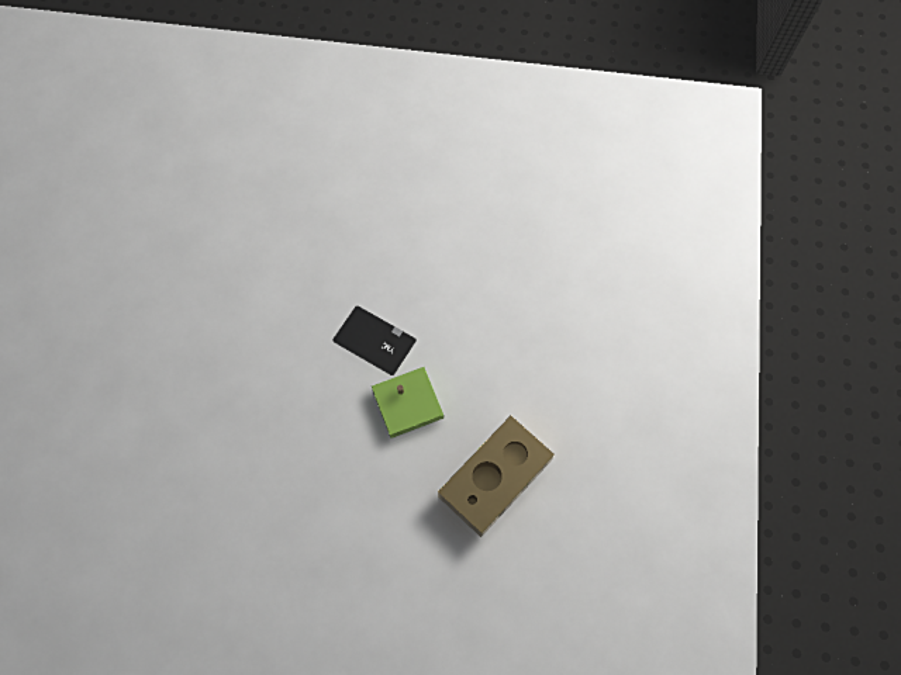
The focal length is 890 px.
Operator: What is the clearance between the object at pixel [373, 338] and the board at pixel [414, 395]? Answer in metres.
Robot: about 0.008 m
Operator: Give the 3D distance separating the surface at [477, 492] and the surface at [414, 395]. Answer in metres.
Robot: about 0.134 m
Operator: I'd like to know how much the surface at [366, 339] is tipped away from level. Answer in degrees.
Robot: about 0 degrees
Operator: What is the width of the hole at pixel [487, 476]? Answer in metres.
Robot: about 0.033 m
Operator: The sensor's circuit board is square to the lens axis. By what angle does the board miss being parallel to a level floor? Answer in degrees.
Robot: about 21 degrees
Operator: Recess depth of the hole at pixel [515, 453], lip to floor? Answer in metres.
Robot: about 0.010 m
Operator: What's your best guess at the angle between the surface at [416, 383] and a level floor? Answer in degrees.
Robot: about 0 degrees
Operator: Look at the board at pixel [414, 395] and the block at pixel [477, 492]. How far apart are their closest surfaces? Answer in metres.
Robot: about 0.057 m
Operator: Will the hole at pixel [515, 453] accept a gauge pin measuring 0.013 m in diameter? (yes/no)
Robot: yes
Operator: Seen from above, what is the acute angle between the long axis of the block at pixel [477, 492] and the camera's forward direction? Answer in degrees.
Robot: about 43 degrees
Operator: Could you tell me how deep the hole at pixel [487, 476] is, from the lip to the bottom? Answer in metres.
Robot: about 0.022 m
